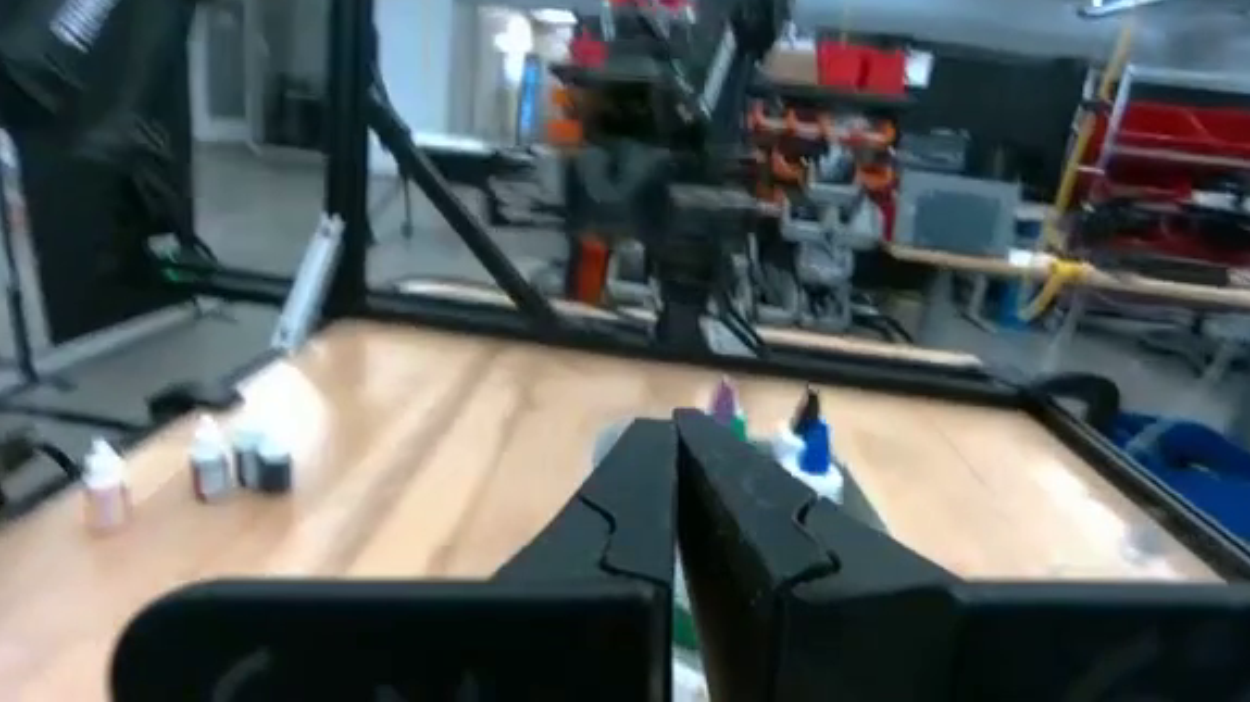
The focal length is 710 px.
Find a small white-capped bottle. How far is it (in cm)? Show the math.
Location: (105, 466)
Opposite edges: (100, 439), (111, 528)
Size in the image = sqrt((111 - 100)^2 + (528 - 439)^2) = 90 px
Actual size ≈ 4.9 cm
Distance from the camera = focal length * actual size / size in the image = 710 * 4.9 / 90 = 38.7 cm
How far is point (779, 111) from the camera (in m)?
2.185
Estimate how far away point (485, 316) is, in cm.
75.7
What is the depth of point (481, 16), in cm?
451.7
